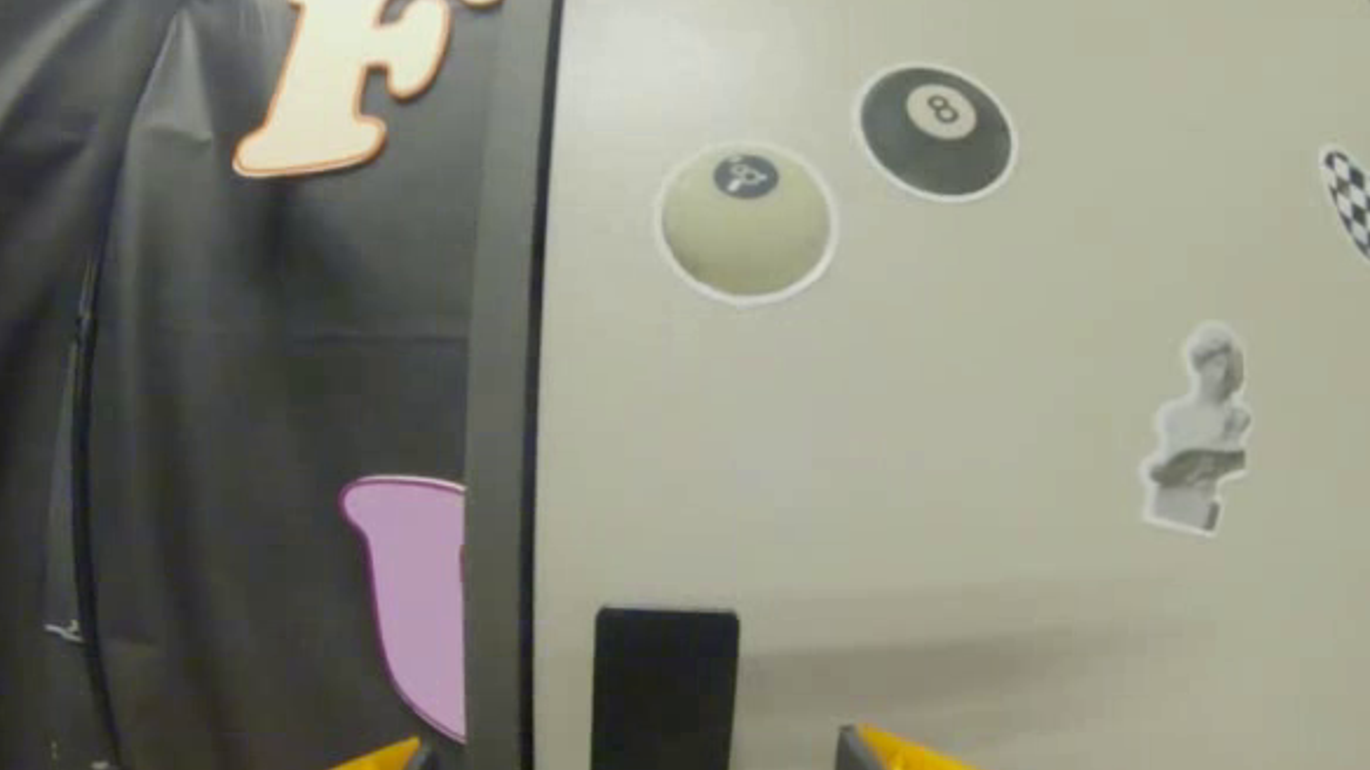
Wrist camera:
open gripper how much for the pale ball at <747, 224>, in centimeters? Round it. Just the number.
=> 4
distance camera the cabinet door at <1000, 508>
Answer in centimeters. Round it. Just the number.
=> 18
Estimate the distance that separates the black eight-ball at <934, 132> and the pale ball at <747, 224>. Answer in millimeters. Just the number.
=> 62
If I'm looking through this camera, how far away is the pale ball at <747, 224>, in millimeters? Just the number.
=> 186
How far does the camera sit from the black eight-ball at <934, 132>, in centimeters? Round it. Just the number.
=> 18
